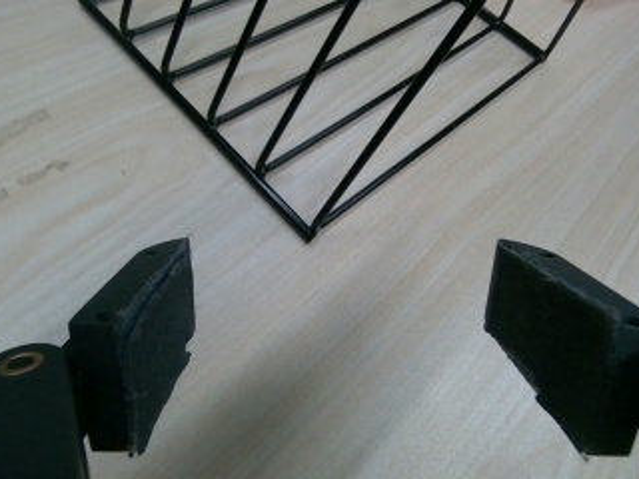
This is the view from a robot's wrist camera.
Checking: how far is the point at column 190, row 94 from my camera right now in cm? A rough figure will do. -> 19
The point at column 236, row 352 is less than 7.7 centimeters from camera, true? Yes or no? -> No
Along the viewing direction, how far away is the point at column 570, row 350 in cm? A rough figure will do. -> 8
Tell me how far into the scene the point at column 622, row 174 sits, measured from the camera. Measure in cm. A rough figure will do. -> 23
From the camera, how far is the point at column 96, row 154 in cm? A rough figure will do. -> 17
